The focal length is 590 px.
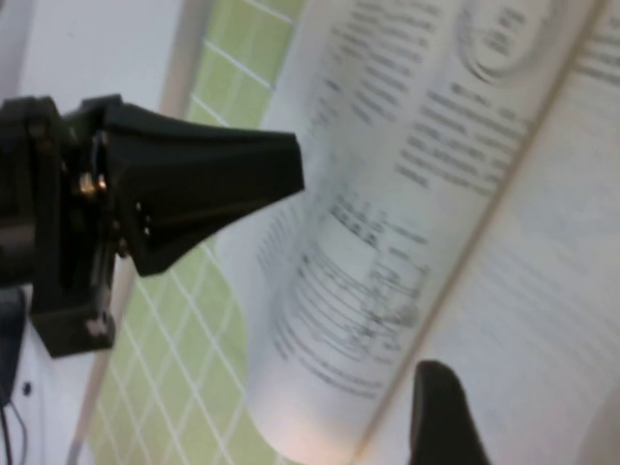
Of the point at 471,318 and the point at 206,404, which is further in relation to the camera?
the point at 206,404

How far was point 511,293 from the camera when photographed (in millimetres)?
210

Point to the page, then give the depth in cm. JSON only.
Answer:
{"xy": [551, 291], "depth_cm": 19.9}

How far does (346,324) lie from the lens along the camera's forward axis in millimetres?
230

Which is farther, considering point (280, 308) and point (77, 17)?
point (77, 17)

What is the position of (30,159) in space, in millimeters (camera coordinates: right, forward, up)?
(-96, 205, 30)

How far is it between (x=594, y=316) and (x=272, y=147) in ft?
0.42

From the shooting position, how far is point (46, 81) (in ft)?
2.96

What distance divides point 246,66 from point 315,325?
24.1cm

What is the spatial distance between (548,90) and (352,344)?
11.6 cm

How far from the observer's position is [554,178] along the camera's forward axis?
0.665 feet

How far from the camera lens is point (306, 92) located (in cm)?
33.3

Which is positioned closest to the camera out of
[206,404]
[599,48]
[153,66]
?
[599,48]

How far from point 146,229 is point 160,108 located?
1.136ft

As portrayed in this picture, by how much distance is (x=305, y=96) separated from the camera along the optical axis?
1.095 feet

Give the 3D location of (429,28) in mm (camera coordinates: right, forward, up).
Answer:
(43, 208, 76)

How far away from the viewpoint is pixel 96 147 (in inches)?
8.66

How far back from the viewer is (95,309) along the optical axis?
181 millimetres
